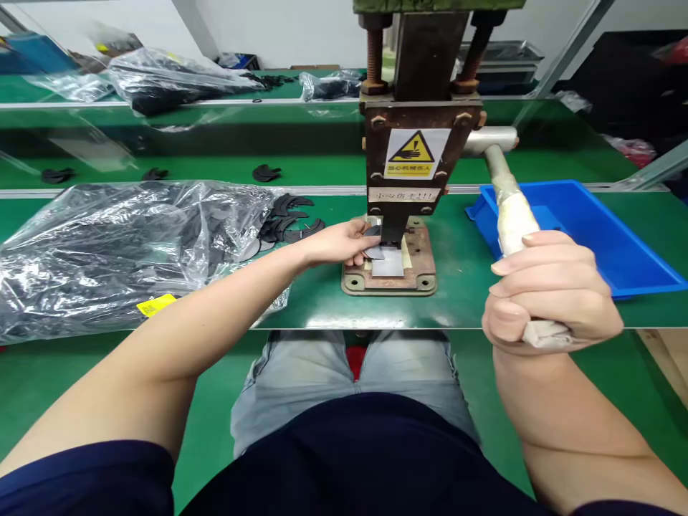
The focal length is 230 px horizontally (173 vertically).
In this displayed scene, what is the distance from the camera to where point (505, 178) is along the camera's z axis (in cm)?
19.4

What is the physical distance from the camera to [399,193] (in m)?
0.232

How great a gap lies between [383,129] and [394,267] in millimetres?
258

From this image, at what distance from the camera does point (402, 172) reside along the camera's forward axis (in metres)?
0.202

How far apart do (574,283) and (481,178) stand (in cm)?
102.2

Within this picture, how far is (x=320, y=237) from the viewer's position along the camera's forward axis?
31.7 cm

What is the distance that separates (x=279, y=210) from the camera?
0.539m

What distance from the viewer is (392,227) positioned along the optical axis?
309mm

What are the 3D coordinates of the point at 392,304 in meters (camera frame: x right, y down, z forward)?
(0.085, 0.108, 0.392)

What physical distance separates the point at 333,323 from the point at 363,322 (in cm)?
4.9

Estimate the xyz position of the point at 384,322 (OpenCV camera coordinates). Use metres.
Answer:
(0.069, 0.142, 0.377)

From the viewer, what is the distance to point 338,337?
57.9cm

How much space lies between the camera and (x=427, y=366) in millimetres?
464

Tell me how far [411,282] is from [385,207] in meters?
0.185

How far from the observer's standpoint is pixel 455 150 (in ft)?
0.579

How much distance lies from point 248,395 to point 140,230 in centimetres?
48.0

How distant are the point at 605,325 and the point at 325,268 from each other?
376mm

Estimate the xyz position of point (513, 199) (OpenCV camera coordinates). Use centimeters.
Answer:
(14.3, -6.6, 18.1)
